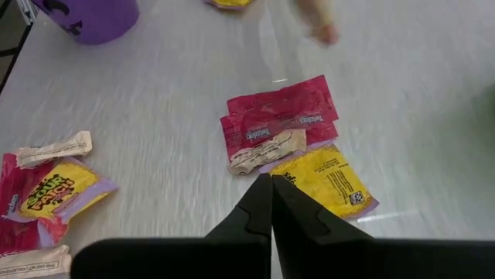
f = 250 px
forward TCP travel left to the red packet at <251, 127> (inches) = 5.9
fingertip plane to the purple bucket at <95, 20> (inches) = 10.7
the purple bucket at <95, 20> horizontal offset from tool tip (inches; count left as positive) = +8.5
the red packet at <251, 127> left/right from fingers (inches; count left as positive) = +0.3
